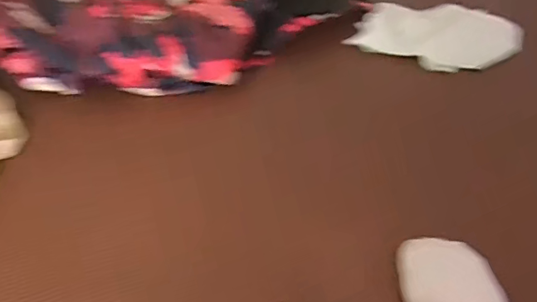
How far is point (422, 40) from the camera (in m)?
0.61
